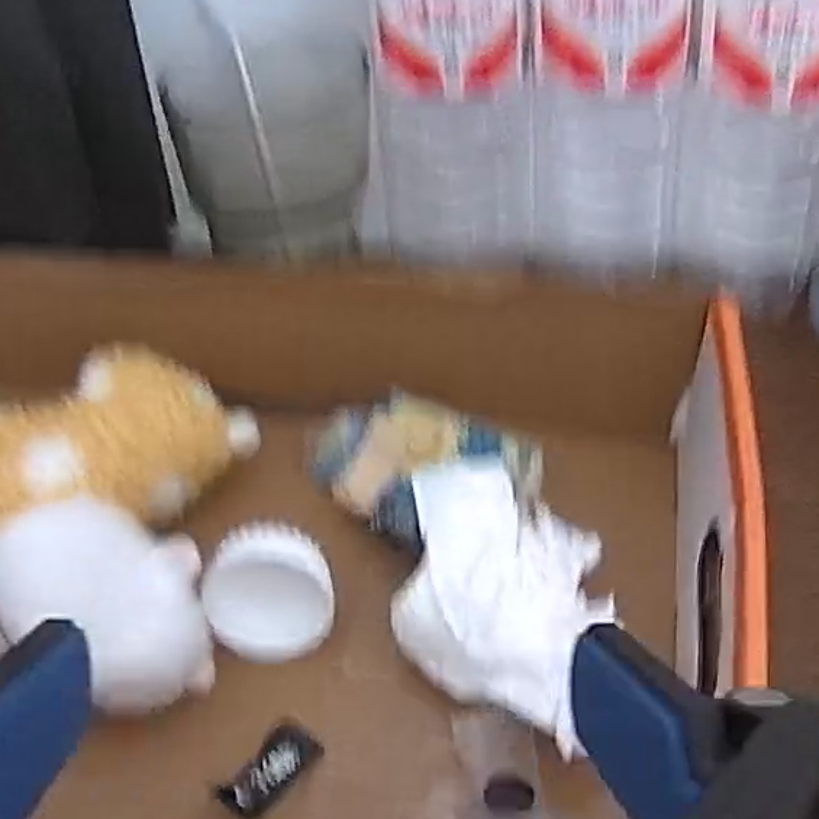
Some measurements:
Q1. Camera's view: is leftward or rightward the way to push the crumpled tissue near [492, 590] so it ends up touching the white cap near [270, 590]? Answer in JSON.
A1. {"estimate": "leftward"}

Q2. If I tell a helper to swap the small black packet near [270, 771] with the crumpled tissue near [492, 590], in which direction would they carry the small black packet near [270, 771] across the image, left or right? Answer in JSON.
A2. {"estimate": "right"}

Q3. Ranked by vertical place in the image, with rank 1 nearest the top edge, which of the white cap near [270, 590] or the small black packet near [270, 771] has the lower-numbered rank? Answer in JSON.
A3. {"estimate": "the white cap"}

